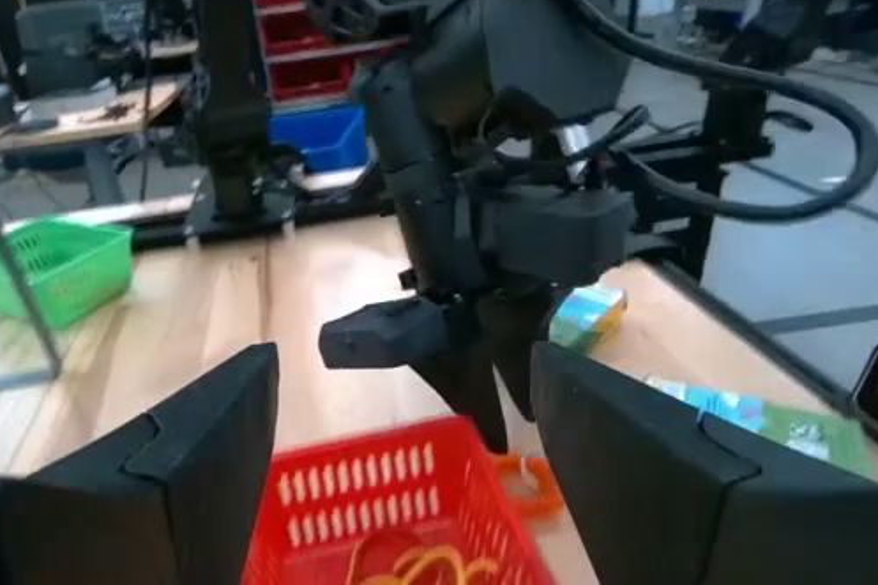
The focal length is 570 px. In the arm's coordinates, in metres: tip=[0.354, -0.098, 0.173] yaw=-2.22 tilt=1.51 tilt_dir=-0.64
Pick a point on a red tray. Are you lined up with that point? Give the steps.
Red tray: pixel (405, 478)
Spot straight below the gripper: below the picture
Offset right in the picture: about -0.007 m
Offset up in the picture: about 0.124 m
Picture right, in the arm's axes = (cos(yaw), sin(yaw)) = (cos(-2.22), sin(-2.22)) = (-0.605, -0.797)
Picture up, in the arm's axes = (-sin(yaw), cos(yaw)) = (0.797, -0.605)
Move = offset right * picture right + offset up * picture up = -0.007 * (-0.605, -0.797) + 0.124 * (0.797, -0.605) = (0.103, -0.069) m
Goal = tip + move = (0.354, -0.098) + (0.103, -0.069) = (0.457, -0.167) m
Distance to move = sqrt(0.103^2 + (-0.069)^2) = 0.124 m
Lined up (within 0.02 m)? 0.124 >= 0.02, so no
